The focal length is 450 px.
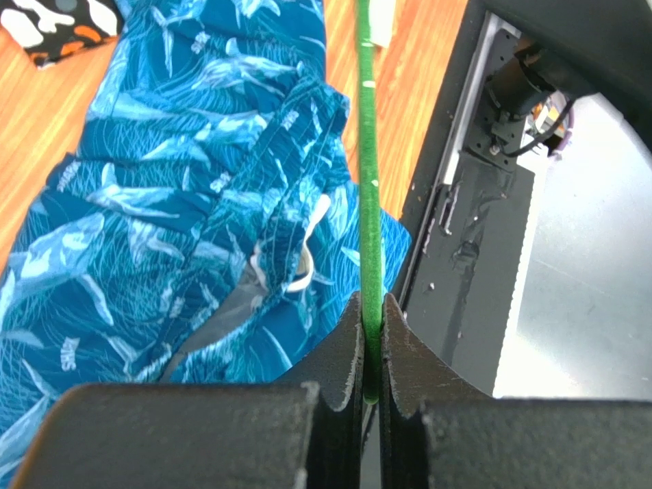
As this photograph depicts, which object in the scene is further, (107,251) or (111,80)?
(111,80)

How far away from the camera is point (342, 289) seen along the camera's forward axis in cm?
36.5

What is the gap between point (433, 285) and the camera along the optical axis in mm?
437

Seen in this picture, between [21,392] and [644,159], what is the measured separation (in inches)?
29.57

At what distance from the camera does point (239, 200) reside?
0.36 meters

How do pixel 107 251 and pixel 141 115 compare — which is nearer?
pixel 107 251

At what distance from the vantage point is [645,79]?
155mm

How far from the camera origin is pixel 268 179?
0.37 metres

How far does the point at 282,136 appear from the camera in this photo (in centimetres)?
37.1

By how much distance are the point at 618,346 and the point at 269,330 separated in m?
0.42

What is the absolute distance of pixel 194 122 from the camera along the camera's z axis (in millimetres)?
371

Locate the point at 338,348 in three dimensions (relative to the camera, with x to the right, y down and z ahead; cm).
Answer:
(0.3, 2.3, 9.7)

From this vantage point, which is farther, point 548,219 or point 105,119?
point 548,219

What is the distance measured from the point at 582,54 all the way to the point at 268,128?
26.2 cm

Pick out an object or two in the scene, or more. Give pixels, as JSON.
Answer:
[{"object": "thin green bar", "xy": [370, 194]}]

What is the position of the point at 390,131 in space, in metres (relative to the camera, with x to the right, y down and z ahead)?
(0.070, -0.120, 0.470)

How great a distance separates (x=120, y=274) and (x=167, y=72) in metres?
0.17

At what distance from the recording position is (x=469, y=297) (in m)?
0.45
